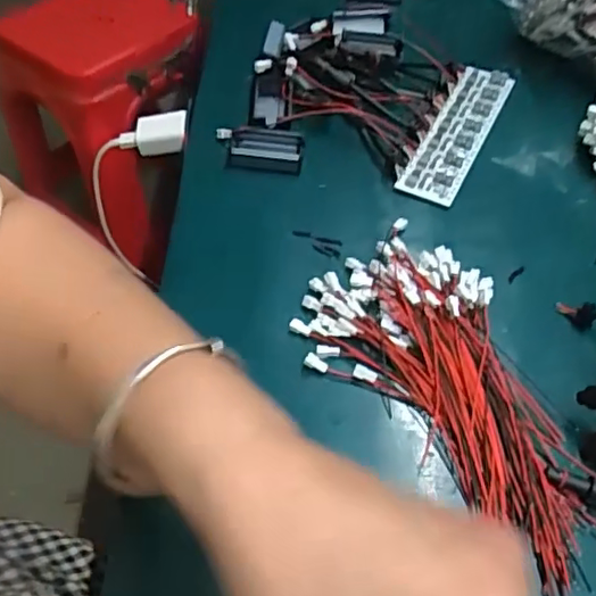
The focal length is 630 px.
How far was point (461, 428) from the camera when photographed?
32.4 cm

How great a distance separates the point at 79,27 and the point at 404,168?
0.97 metres

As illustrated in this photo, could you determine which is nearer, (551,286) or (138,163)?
(551,286)

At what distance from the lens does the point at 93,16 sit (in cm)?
119.5

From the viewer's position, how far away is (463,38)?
617mm

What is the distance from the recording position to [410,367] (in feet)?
1.14

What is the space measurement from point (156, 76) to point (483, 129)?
746mm

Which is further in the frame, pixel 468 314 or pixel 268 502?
pixel 468 314

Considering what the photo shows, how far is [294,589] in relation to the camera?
0.520 ft

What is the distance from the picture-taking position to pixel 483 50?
24.02 inches

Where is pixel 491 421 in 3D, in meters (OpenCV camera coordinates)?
(0.098, 0.063, 0.319)

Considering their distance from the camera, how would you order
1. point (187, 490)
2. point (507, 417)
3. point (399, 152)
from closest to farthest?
point (187, 490)
point (507, 417)
point (399, 152)

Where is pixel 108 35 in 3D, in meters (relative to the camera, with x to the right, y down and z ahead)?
(-0.346, -0.475, 1.208)

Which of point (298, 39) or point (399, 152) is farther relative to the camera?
point (298, 39)

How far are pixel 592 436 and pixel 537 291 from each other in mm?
103

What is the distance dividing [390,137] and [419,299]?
6.17 inches

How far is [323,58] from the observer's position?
0.51 meters

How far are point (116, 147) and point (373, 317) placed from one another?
36.1 cm

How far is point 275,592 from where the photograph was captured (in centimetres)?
16.0

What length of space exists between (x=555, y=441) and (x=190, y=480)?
22.1 cm

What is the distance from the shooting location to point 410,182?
45.3 cm

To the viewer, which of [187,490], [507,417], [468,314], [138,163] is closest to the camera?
[187,490]

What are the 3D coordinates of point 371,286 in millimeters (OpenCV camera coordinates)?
(44, -6, 386)
